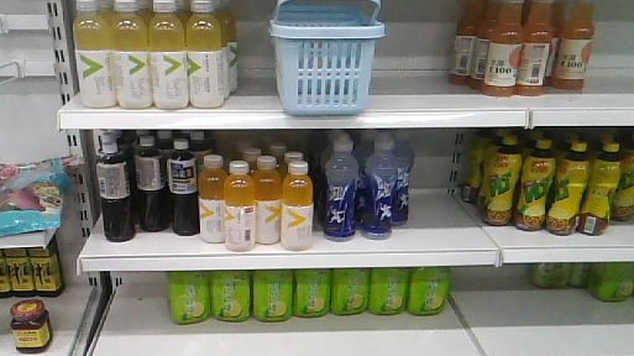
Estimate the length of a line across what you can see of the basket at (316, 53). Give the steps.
True size: about 17.7 cm
Edge pixels: (274, 53), (375, 53)
Apparent size = 375 - 274 = 101 px
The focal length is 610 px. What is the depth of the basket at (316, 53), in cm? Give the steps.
Depth = focal length * true size / apparent size = 610 * 17.7 / 101 = 106.9 cm
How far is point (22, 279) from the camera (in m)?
1.58
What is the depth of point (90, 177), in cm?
150.2
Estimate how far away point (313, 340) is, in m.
1.45
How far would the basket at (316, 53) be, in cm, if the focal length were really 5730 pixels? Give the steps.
Depth = focal length * true size / apparent size = 5730 * 17.7 / 101 = 1004.2 cm
